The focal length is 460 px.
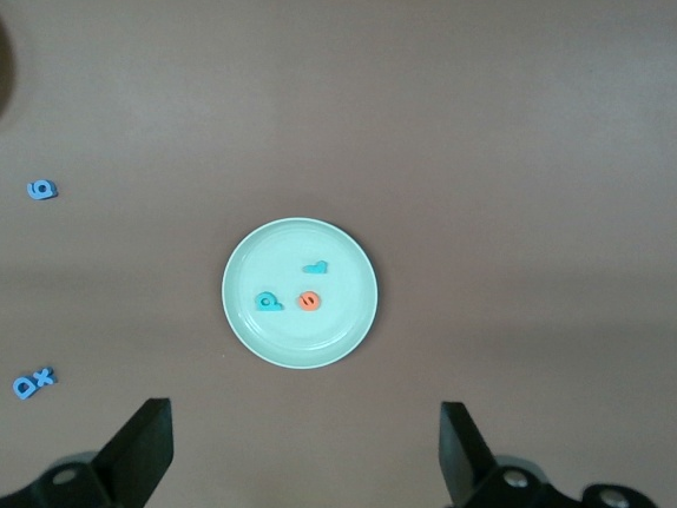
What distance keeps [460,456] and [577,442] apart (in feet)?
1.990

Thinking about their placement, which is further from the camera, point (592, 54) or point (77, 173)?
point (77, 173)

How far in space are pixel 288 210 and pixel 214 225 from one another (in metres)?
0.101

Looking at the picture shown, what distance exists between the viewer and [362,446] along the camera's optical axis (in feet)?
2.102

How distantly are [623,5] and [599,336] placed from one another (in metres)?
0.400

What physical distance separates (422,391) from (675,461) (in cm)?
34.9

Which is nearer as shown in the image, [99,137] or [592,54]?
[592,54]

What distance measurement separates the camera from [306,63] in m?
0.551

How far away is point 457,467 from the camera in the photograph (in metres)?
0.128

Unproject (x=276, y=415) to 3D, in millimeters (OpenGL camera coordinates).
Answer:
(-87, -226, -643)

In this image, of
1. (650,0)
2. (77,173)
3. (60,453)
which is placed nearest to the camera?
(650,0)

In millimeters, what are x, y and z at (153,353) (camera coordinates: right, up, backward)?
(-258, -139, -640)

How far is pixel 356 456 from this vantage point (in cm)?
64.5

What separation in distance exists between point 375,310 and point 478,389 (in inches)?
7.14

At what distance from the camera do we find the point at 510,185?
560 millimetres

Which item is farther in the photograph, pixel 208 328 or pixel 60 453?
pixel 60 453

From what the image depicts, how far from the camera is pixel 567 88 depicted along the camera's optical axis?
53.4 cm

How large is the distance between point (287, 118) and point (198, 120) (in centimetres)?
11.4

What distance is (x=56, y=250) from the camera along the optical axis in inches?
24.49

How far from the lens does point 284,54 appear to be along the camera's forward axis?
55.1cm

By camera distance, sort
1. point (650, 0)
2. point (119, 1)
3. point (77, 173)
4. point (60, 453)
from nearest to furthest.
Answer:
point (650, 0) < point (119, 1) < point (77, 173) < point (60, 453)

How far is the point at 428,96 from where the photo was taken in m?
0.548

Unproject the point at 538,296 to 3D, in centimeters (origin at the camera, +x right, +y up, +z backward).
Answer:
(25.6, -5.4, -58.3)
